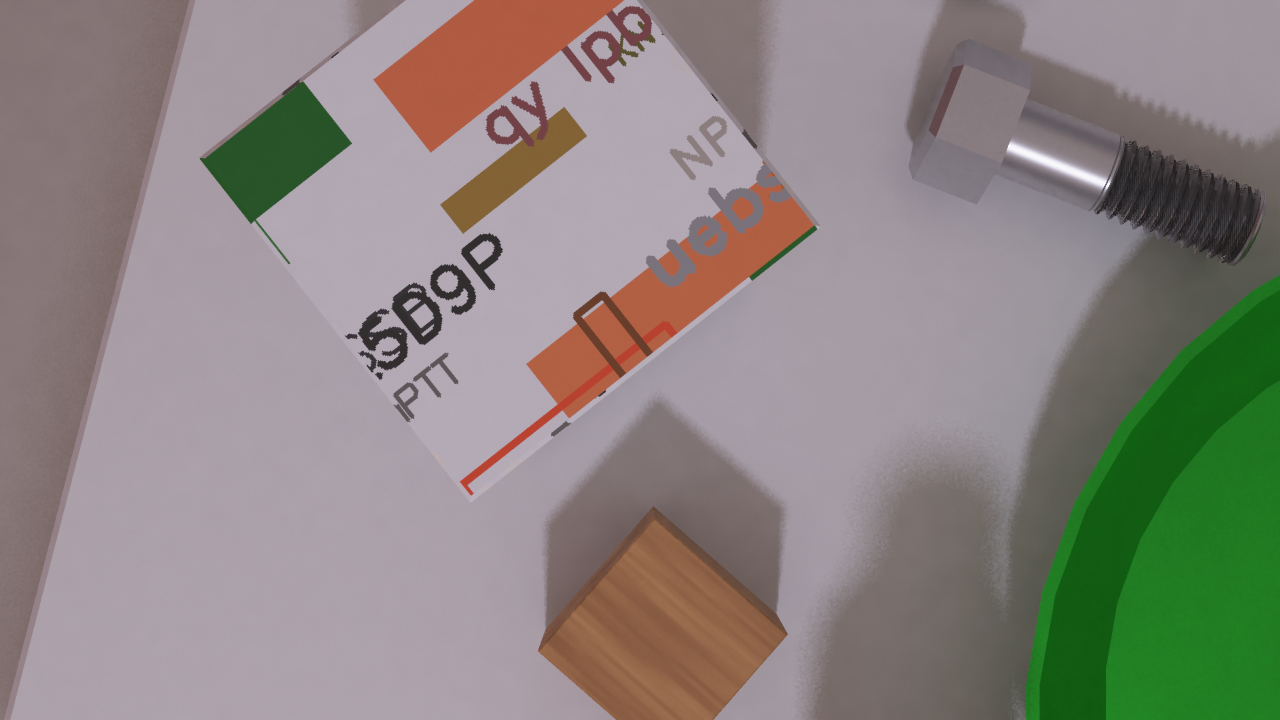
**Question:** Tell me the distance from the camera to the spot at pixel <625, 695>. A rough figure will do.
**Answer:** ~48 centimeters.

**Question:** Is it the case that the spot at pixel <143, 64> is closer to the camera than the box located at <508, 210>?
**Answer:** No.

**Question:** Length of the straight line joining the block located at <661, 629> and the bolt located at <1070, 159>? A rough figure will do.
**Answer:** ~14 centimeters.

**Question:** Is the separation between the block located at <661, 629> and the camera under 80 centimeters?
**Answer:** Yes.

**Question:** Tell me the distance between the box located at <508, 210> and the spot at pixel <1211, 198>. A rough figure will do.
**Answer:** ~23 centimeters.

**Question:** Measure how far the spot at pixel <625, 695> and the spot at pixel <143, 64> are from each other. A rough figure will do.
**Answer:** ~101 centimeters.

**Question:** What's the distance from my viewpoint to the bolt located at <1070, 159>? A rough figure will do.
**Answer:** ~49 centimeters.

